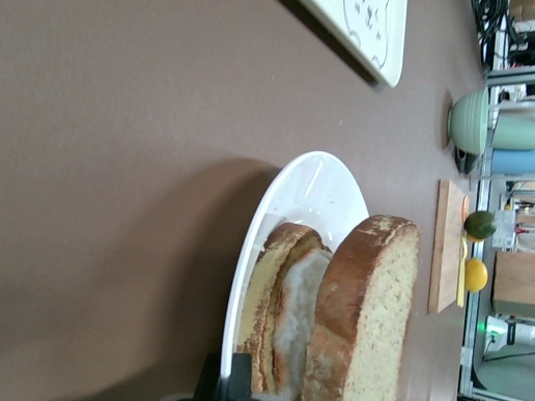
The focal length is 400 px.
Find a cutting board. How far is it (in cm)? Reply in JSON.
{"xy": [448, 241], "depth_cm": 73.8}
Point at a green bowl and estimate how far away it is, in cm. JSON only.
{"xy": [469, 114], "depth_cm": 71.7}
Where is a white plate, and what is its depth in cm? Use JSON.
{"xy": [316, 194], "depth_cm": 21.8}
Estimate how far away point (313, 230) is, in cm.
20.0
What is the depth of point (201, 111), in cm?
18.1
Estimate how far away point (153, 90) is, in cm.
15.8
